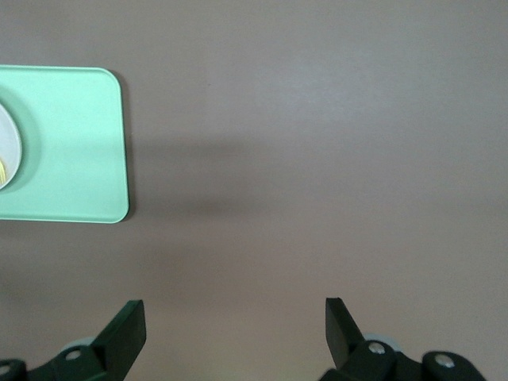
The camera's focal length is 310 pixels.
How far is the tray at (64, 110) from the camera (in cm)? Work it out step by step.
Actual size ≈ 26.9 cm
Opposite edges: (64, 67), (64, 221)
Size in the image = 221 − 67 = 154 px
Distance = focal length × actual size / size in the image = 310 × 26.9 / 154 = 54.1 cm
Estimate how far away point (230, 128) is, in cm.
51.7
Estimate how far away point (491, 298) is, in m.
0.577
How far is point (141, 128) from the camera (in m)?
0.522
